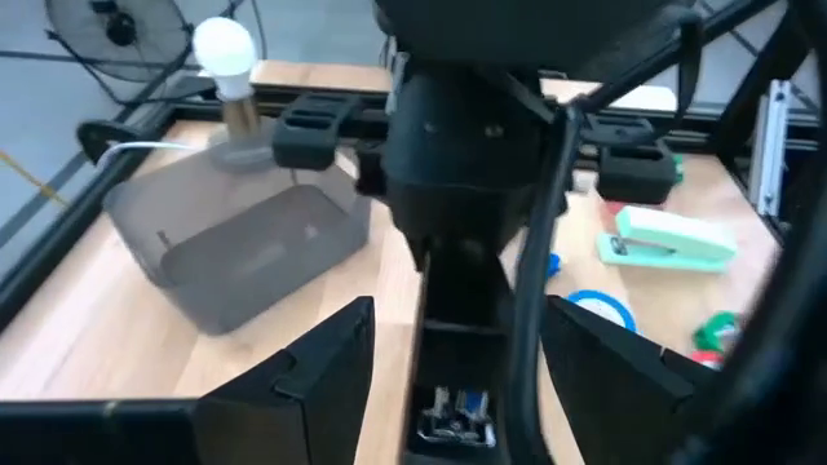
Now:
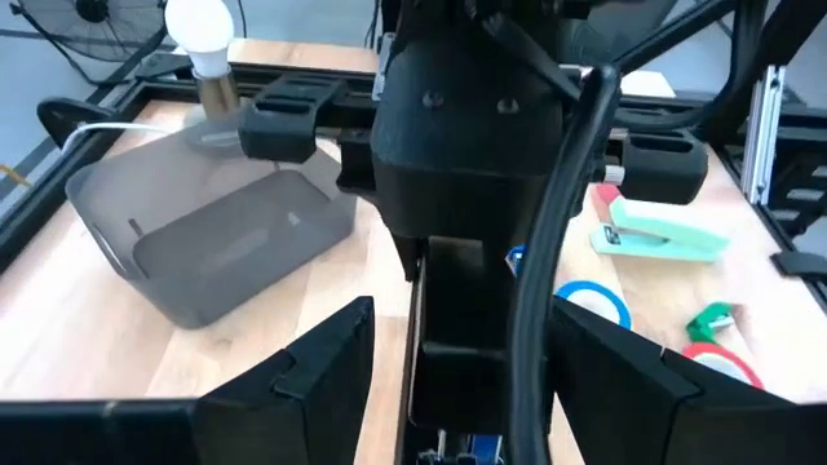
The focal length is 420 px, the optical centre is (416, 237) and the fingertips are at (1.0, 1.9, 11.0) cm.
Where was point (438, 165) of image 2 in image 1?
[435, 181]
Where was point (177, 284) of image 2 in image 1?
[203, 292]
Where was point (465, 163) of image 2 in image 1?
[458, 179]
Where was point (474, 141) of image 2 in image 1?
[471, 160]
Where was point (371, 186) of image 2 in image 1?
[383, 192]
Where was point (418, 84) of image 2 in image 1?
[419, 113]
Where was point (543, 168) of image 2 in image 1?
[529, 182]
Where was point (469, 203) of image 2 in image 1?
[466, 213]
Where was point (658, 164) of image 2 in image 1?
[631, 171]
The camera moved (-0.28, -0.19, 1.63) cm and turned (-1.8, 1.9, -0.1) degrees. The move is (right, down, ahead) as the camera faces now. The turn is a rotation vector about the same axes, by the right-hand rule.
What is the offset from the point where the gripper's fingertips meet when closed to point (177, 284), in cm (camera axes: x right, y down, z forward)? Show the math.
Same point in image 1: (203, 292)
Lens distortion: small
Without the rotation = (203, 292) rotated by (1.8, -1.9, 0.1) degrees = (186, 279)
Disparity in x = 186 − 177 = 9 px, too small to triangulate
Depth by eye ≈ 28.0 cm
Right of the camera ≈ -16.1 cm
Down from the camera ≈ 3.2 cm
From the fingertips = (right, down, depth) − fingertips = (-16.1, 3.2, 28.0) − (1.0, 1.9, 11.0) = (-17.1, 1.3, 17.0) cm
Is that point where the fingertips would close? no
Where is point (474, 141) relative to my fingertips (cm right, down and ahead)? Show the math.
Same point in image 1: (471, 160)
Lens distortion: small
Without the rotation = (471, 160) rotated by (1.8, -1.9, 0.1) degrees = (457, 147)
Disparity in x = 457 − 474 = -17 px
Pixels from centre = 457 − 416 = 41 px
Depth = (focal length × move right − pixels from centre × move ahead) ÷ disparity = (420 × (-0.28) − 41 × 1.63) ÷ (-17) = (-117.6 − 66.83) ÷ (-17) = -184.43 ÷ (-17) = 10.8 cm
Right of the camera = (x − centre x) × depth ÷ focal length = (474 − 416) × 10.8 ÷ 420 = 1.5 cm
Down from the camera = (y − centre y) × depth ÷ focal length = (141 − 237) × 10.8 ÷ 420 = -2.5 cm
From the fingertips = (right, down, depth) − fingertips = (1.5, -2.5, 10.8) − (1.0, 1.9, 11.0) = (0.5, -4.4, -0.2) cm
Is that point where the fingertips would close? no
